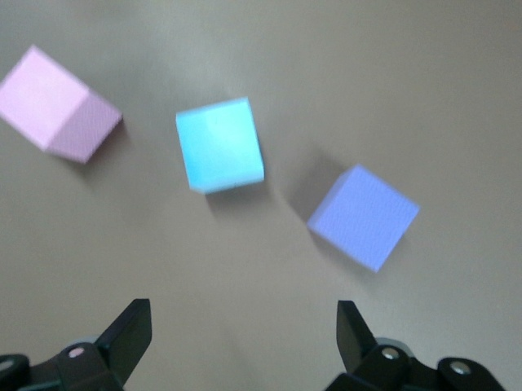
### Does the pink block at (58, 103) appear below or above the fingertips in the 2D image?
In the 2D image, the pink block at (58, 103) is above the fingertips.

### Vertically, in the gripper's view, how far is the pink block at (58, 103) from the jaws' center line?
To bring the jaws onto the pink block at (58, 103) vertically in the wrist view, the gripper should travel 13.2 cm up.

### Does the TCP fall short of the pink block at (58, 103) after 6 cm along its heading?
Yes.

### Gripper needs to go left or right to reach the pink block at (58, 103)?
To grasp the pink block at (58, 103), the jaws have to slide left.

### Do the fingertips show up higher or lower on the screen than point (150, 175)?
In the image, the fingertips appear lower than point (150, 175).

